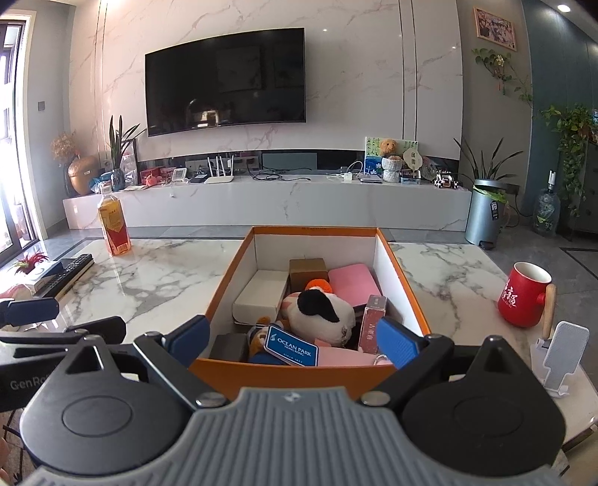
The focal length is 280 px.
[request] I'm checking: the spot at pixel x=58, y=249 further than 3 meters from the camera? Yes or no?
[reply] No.
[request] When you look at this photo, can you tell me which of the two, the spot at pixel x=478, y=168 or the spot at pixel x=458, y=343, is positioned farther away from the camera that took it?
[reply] spot at pixel x=478, y=168
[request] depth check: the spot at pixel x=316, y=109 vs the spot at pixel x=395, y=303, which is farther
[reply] spot at pixel x=316, y=109
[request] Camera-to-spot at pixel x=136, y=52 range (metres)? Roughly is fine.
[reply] 1.5
